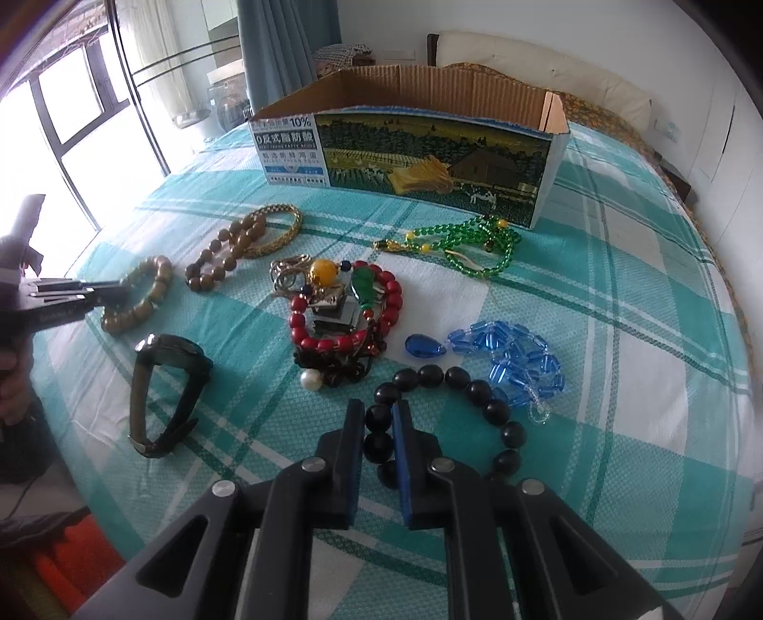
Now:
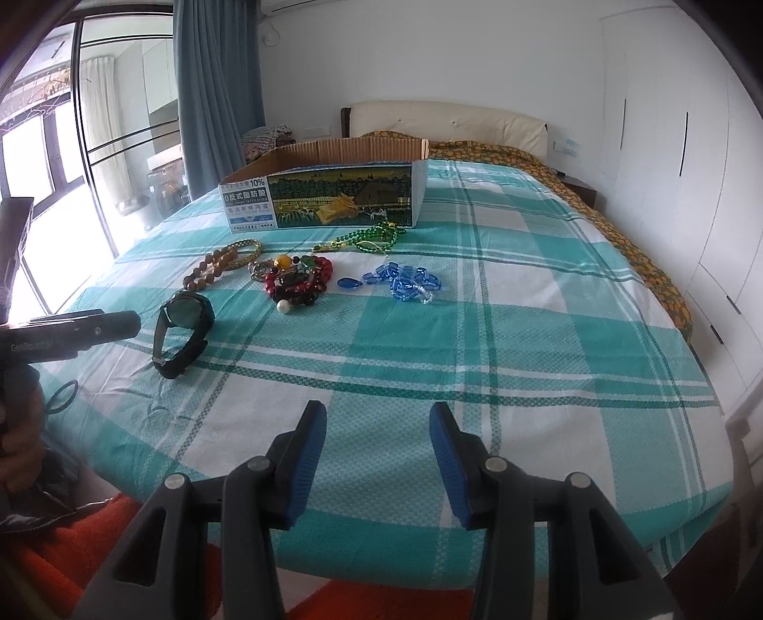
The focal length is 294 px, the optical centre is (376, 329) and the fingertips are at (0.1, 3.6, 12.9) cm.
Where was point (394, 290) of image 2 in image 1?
[495, 385]
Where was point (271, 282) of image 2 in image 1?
[299, 314]
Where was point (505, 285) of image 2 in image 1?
[637, 392]
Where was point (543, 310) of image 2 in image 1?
[664, 451]
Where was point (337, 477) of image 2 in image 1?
out of view
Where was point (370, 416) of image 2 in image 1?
[404, 606]
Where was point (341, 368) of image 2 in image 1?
[382, 528]
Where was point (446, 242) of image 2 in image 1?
[574, 273]
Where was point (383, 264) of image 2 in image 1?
[484, 316]
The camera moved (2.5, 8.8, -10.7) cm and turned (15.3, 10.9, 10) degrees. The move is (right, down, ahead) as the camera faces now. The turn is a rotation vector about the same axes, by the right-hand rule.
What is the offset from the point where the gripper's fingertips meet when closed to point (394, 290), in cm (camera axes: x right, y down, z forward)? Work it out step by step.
In image 1: (495, 385)
Lens distortion: small
Corrected for the turn = (495, 385) rotated by (-15.3, -10.9, -10) degrees = (455, 448)
Disparity in y = 448 - 290 = 158 px
Pixels from centre = 448 - 329 = 119 px
Depth = (focal length · move down - pixels from centre · move ahead) / disparity = (294 · 8.8 - 119 · (-10.7)) / 158 = (2587.2 - (-1273.3)) / 158 = 3860.5 / 158 = 24.4 cm
Right of the camera = (x - centre x) · depth / focal length = (394 - 376) · 24.4 / 294 = 1.5 cm
Down from the camera = (y - centre y) · depth / focal length = (290 - 329) · 24.4 / 294 = -3.2 cm
From the fingertips = (right, down, depth) - fingertips = (1.5, -3.2, 24.4) - (0.1, 3.6, 12.9) = (1.4, -6.8, 11.5) cm
Between the fingers? no
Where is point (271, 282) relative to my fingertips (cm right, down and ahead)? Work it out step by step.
In image 1: (299, 314)
Lens distortion: small
Corrected for the turn = (299, 314) rotated by (-15.3, -10.9, -10) degrees = (238, 416)
Disparity in y = 416 - 282 = 134 px
Pixels from centre = 416 - 329 = 87 px
Depth = (focal length · move down - pixels from centre · move ahead) / disparity = (294 · 8.8 - 87 · (-10.7)) / 134 = (2587.2 - (-930.9)) / 134 = 3518.1 / 134 = 26.3 cm
Right of the camera ≈ -9.9 cm
Down from the camera ≈ -4.5 cm
From the fingertips = (right, down, depth) - fingertips = (-9.9, -4.5, 26.3) - (0.1, 3.6, 12.9) = (-10.0, -8.1, 13.4) cm
Between the fingers? no
